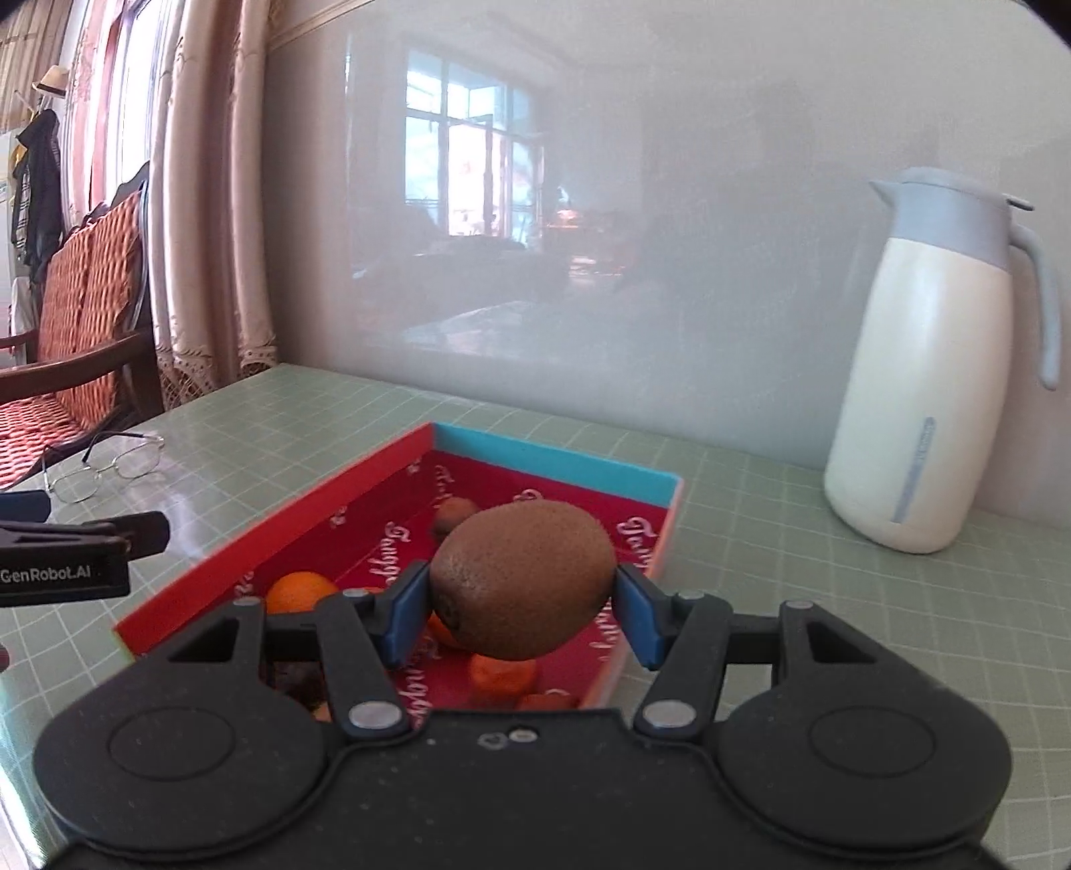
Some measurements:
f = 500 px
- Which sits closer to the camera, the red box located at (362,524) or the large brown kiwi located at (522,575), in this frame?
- Looks like the large brown kiwi.
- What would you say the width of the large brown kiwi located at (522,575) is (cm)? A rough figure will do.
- About 5 centimetres.
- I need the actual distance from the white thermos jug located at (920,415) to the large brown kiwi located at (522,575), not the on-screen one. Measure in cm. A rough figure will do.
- About 29 centimetres apart.
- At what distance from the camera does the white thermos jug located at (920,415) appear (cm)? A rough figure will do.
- 24 centimetres from the camera.
